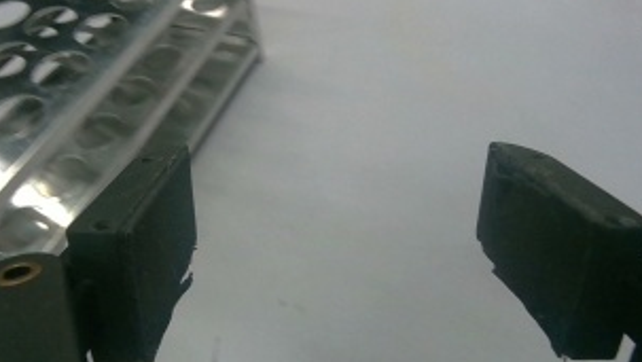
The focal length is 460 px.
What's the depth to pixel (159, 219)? ~8.2 cm
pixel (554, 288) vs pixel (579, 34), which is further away pixel (579, 34)
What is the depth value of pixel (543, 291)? ~8.5 cm
